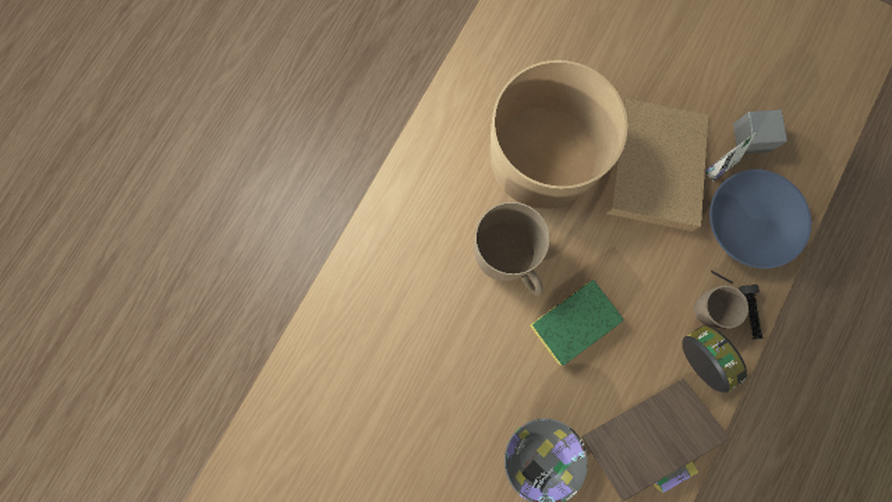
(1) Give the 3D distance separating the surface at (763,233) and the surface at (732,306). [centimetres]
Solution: 12
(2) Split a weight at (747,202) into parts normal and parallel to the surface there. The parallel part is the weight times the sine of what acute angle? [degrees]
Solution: 3
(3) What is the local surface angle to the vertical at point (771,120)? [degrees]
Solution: 90
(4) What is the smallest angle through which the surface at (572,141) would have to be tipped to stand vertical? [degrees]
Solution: 90
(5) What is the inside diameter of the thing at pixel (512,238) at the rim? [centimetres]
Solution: 9
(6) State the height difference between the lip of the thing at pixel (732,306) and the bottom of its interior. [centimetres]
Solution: 5
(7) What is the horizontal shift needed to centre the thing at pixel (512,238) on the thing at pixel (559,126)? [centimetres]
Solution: 15
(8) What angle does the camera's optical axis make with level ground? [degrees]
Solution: 80
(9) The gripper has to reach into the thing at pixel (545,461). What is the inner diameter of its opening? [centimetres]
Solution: 10
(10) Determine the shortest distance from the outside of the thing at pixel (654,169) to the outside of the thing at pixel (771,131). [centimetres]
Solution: 4
